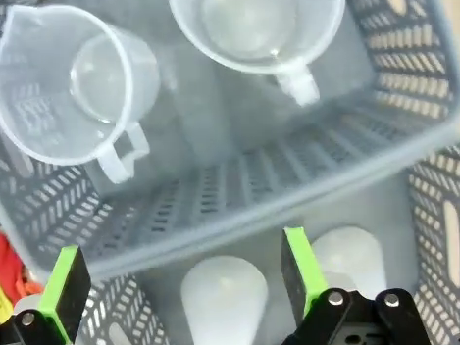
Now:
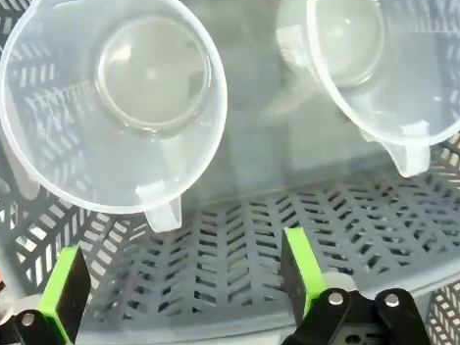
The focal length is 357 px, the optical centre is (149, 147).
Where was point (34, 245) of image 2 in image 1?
[30, 211]
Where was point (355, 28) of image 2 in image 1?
[265, 8]
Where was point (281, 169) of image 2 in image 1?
[229, 136]
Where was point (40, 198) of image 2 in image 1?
[34, 179]
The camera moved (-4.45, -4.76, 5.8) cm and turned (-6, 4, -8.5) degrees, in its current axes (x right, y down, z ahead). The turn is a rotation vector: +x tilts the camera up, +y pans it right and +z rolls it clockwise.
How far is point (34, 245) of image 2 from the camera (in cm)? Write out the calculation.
In image 1: (30, 211)
Lens distortion: too large to triangulate
Estimated depth ≈ 18.6 cm
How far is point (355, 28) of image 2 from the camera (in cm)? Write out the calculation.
In image 1: (265, 8)
Lens distortion: too large to triangulate
Estimated depth ≈ 20.5 cm
